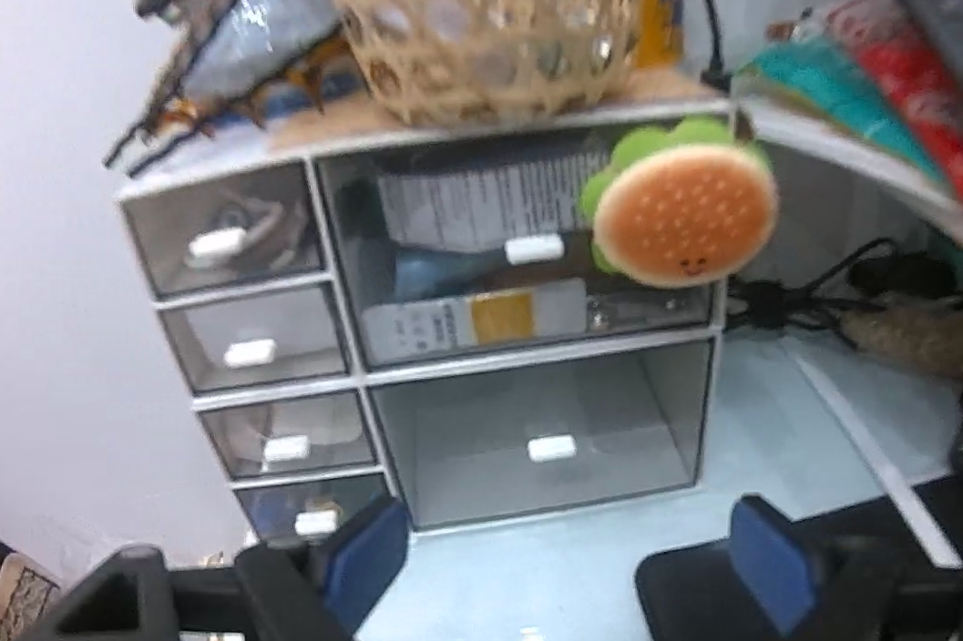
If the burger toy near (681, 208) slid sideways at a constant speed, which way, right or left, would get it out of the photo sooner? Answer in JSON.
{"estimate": "right"}
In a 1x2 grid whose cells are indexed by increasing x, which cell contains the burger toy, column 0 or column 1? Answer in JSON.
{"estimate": "column 1"}
